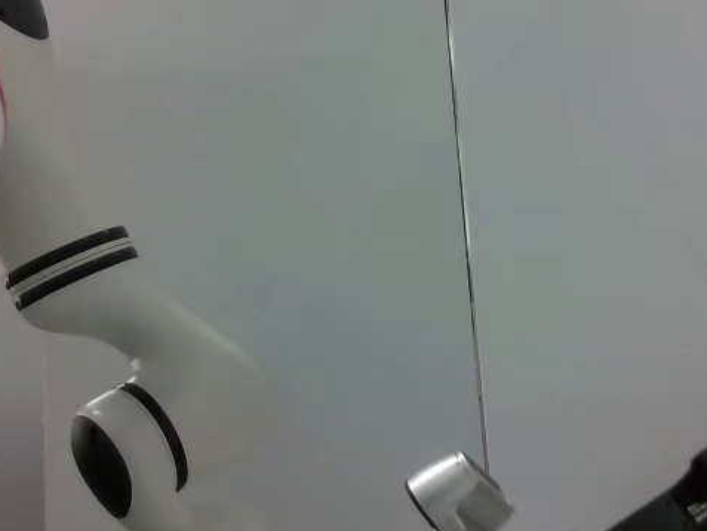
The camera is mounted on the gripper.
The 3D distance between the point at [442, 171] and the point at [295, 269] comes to 6.9 inches.
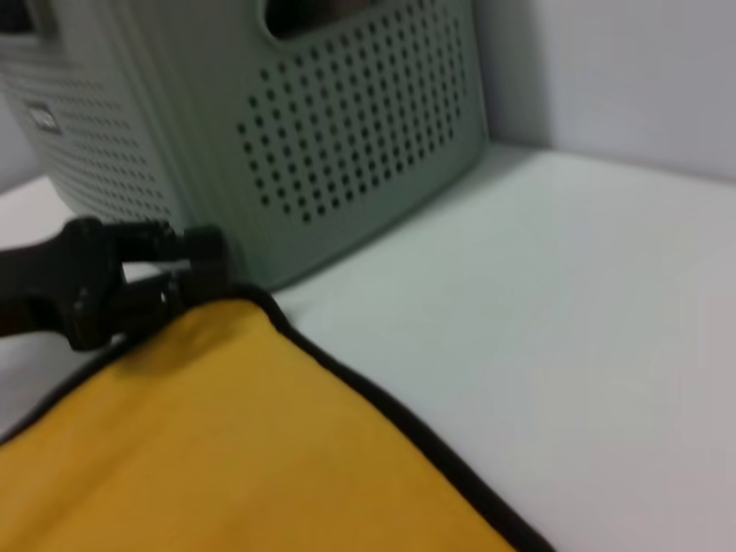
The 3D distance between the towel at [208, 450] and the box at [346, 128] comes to 8.1 inches.
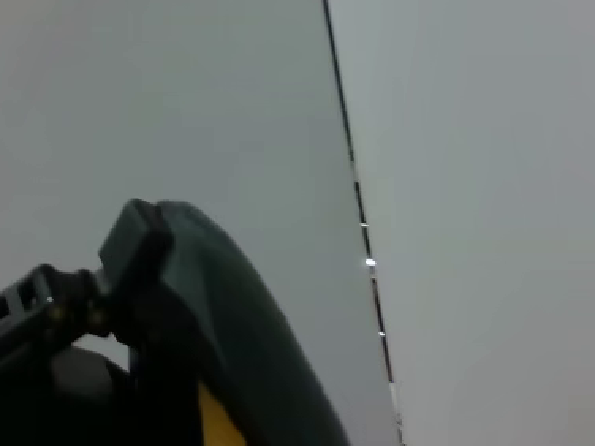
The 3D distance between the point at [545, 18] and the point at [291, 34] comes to 12.2 inches.
